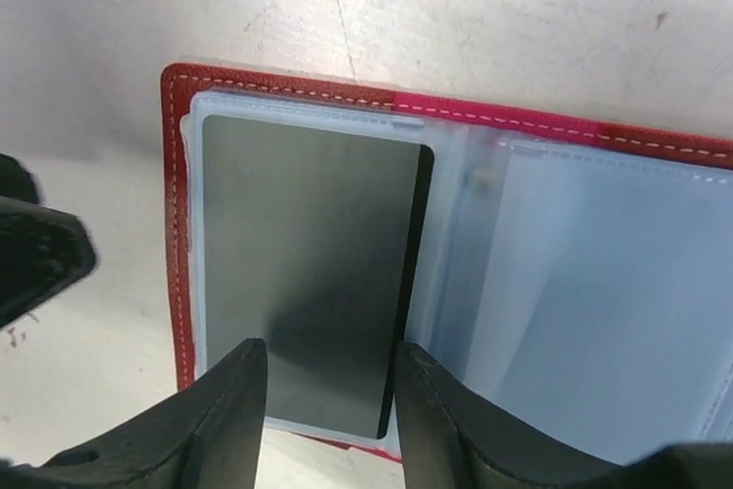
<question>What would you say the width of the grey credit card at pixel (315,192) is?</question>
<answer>I'd estimate 54mm.</answer>
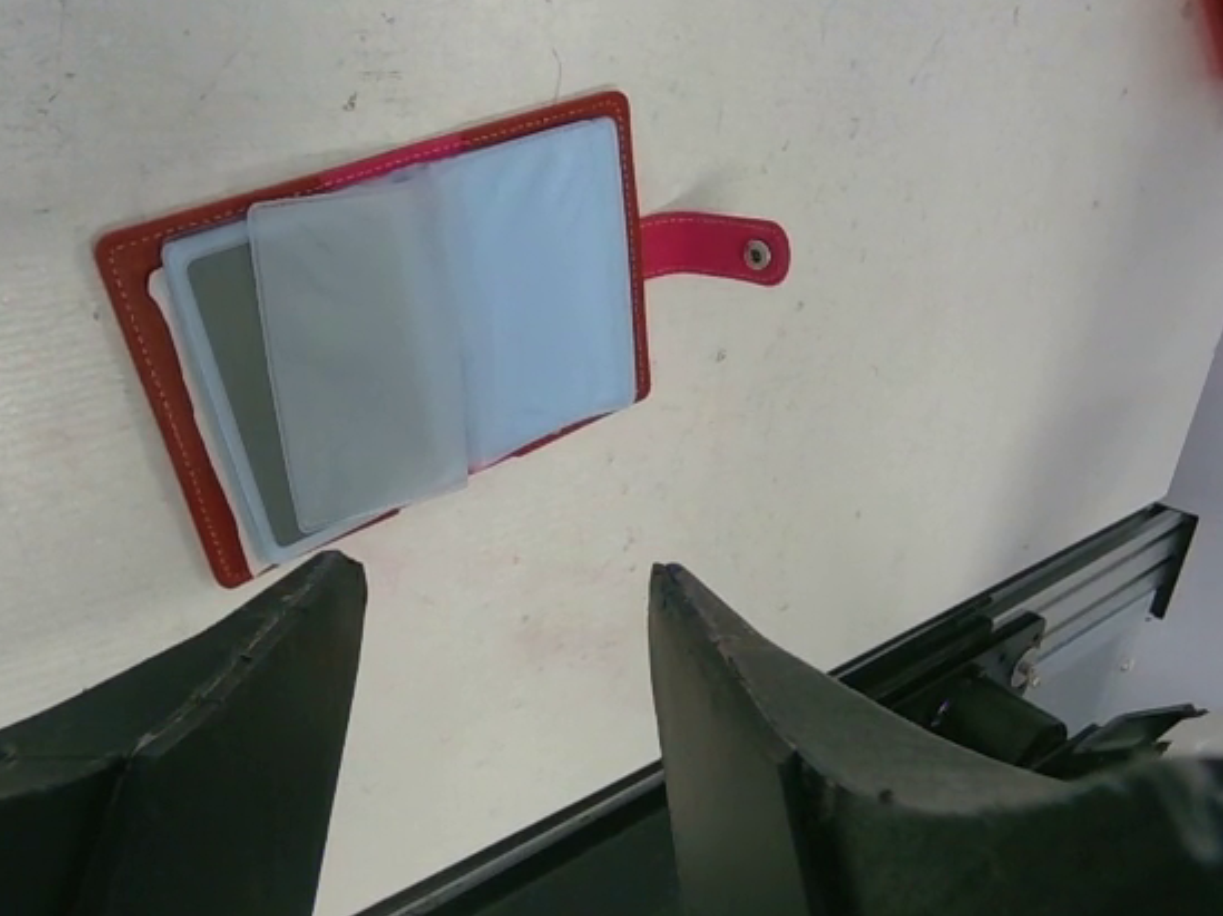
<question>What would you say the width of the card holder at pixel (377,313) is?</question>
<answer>I'd estimate 99mm.</answer>
